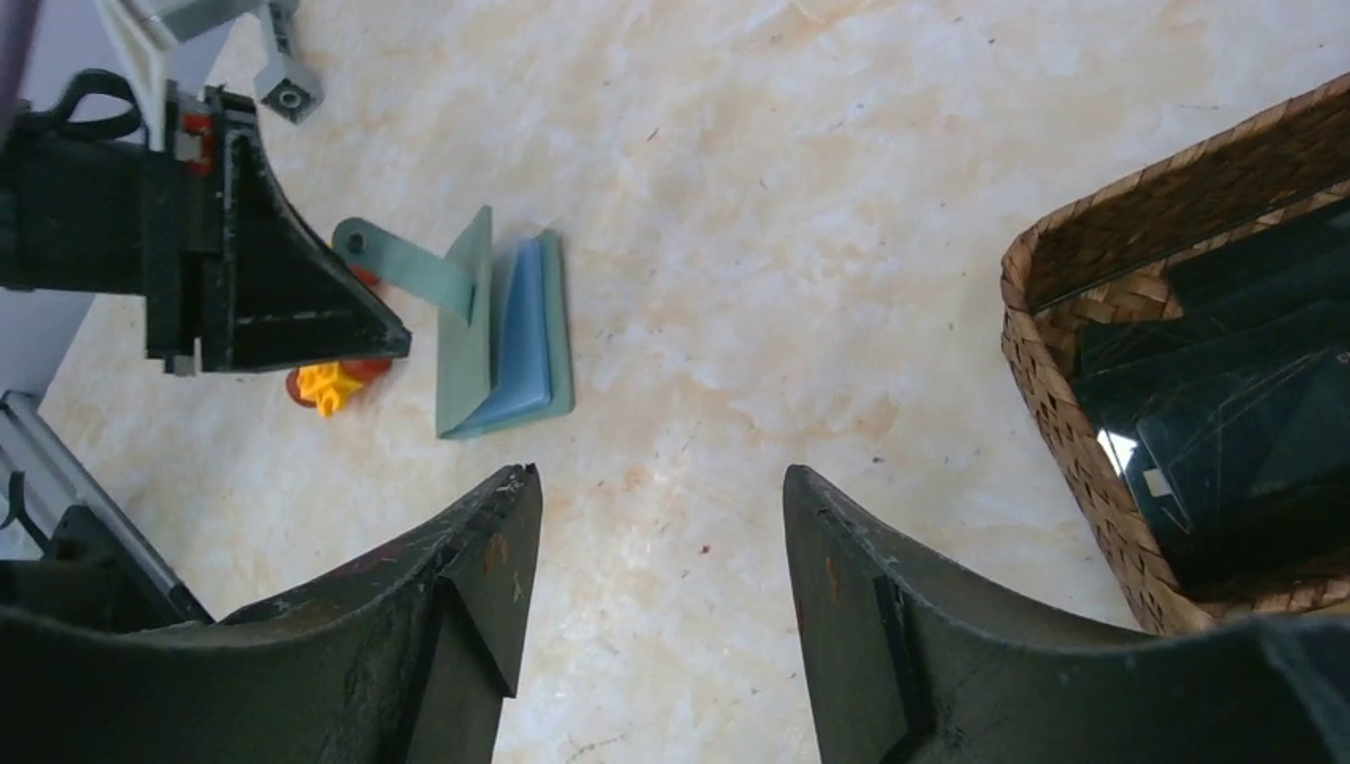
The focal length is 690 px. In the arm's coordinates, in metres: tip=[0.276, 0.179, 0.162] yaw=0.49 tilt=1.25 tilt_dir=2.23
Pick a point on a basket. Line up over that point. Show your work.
Basket: pixel (1263, 174)
Spot straight below the gripper: (825, 549)
Offset right in the picture ≈ 0.152 m
Offset up in the picture ≈ 0.098 m
Picture right, in the arm's axes = (cos(yaw), sin(yaw)) = (cos(0.49), sin(0.49)) = (0.882, 0.471)
Picture up, in the arm's axes = (-sin(yaw), cos(yaw)) = (-0.471, 0.882)
Move = offset right × picture right + offset up × picture up = 0.152 × (0.882, 0.471) + 0.098 × (-0.471, 0.882) = (0.088, 0.158) m
Target = tip + move = (0.276, 0.179) + (0.088, 0.158) = (0.364, 0.337) m
Length of the move = √(0.088² + 0.158²) = 0.181 m
Lined up before the move (within 0.02 m)? 0.181 ≥ 0.02, so no
